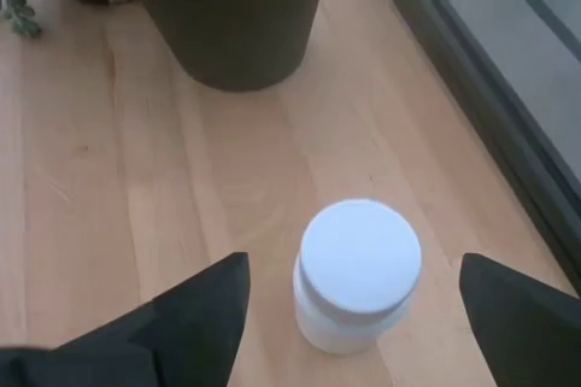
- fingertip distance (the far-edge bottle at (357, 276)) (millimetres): 3
